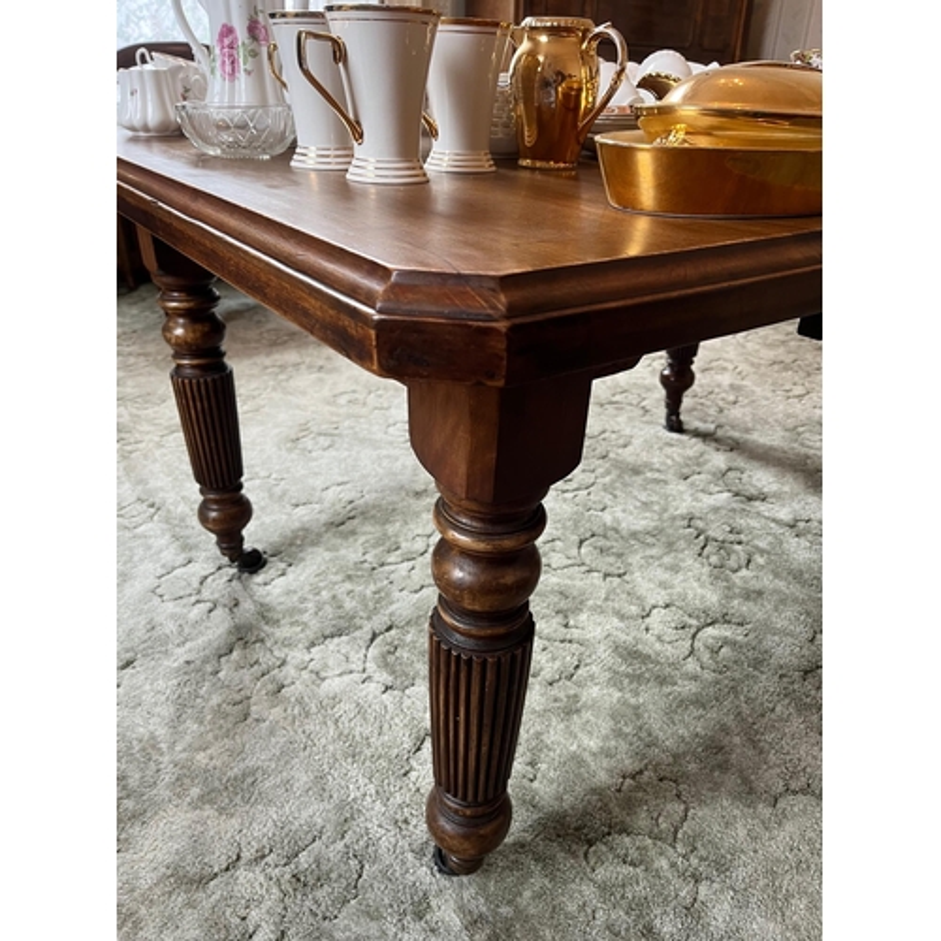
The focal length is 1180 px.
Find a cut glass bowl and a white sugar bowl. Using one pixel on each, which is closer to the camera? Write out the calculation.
Cut glass bowl: at (238, 128), depth ≈ 137.9 cm
White sugar bowl: at (147, 100), depth ≈ 159.2 cm
Depths: 137.9 < 159.2
Answer: cut glass bowl
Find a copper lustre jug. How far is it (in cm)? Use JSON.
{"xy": [559, 87], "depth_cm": 130.7}
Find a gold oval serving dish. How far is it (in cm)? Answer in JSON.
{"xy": [710, 177], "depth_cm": 101.8}
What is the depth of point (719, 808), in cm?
136.0
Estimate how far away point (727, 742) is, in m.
1.456
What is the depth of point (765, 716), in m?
1.501
